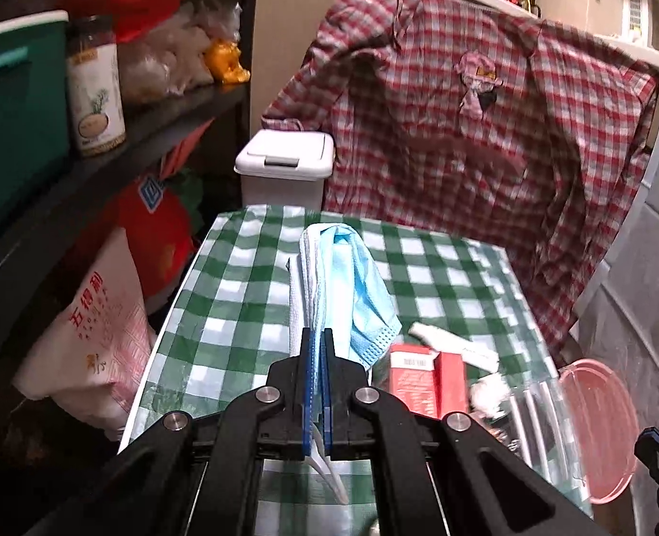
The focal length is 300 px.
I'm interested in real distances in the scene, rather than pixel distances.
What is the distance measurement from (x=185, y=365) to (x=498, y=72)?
2.413 feet

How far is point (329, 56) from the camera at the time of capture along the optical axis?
51.9cm

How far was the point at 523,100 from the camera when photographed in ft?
1.45

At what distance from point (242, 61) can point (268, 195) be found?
35.5cm

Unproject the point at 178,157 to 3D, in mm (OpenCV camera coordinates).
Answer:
(-254, -186, 428)

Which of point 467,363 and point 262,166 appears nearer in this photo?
point 467,363

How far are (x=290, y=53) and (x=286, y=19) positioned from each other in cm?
9.1

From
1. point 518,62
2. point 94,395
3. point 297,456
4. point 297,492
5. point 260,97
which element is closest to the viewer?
point 297,456

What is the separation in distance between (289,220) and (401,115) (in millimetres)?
407

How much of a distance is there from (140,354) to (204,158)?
1.746 feet

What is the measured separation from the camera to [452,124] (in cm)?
58.1

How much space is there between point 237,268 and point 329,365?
0.905 ft

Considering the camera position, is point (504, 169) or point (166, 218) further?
point (504, 169)

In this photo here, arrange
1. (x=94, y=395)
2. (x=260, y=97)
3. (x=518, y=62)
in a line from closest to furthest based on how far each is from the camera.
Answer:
1. (x=94, y=395)
2. (x=518, y=62)
3. (x=260, y=97)

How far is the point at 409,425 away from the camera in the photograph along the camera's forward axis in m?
0.07

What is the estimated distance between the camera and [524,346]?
30.4cm

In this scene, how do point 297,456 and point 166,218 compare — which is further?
point 166,218

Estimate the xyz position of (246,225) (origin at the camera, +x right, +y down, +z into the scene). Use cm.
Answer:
(-11.7, -6.0, 40.5)

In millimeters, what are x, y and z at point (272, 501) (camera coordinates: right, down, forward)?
(-41, 177, 169)

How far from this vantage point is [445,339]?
0.991ft

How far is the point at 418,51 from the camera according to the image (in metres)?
0.51

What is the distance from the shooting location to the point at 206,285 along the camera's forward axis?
31.6 centimetres

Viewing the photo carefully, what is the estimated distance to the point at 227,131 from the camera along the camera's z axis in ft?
2.18
